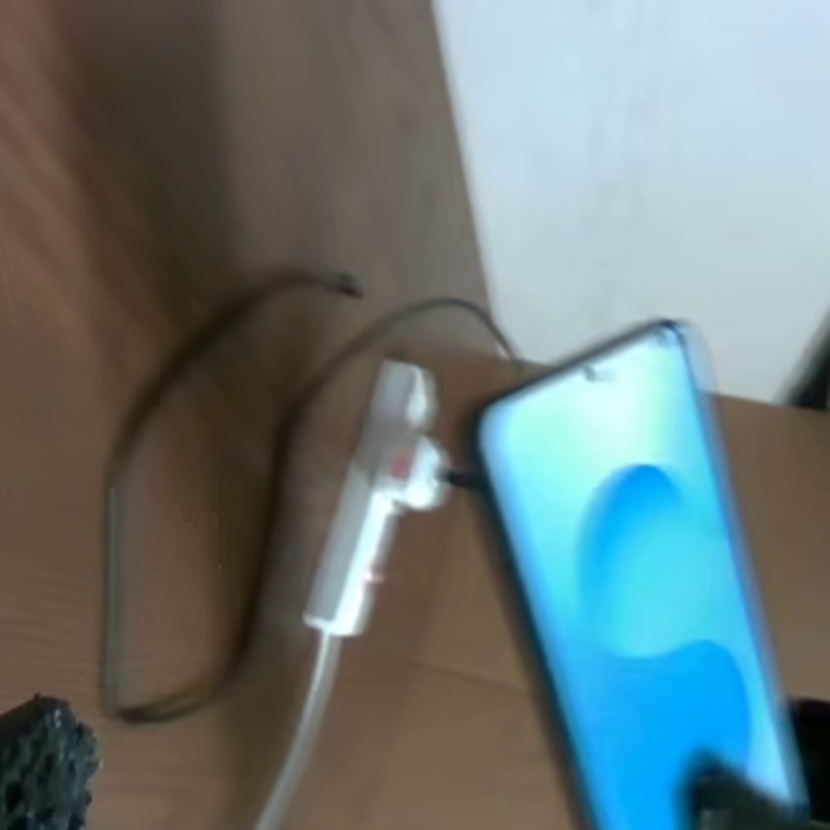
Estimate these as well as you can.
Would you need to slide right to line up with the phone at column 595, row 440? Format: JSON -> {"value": true}
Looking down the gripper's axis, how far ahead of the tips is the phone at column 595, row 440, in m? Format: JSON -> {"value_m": 0.098}
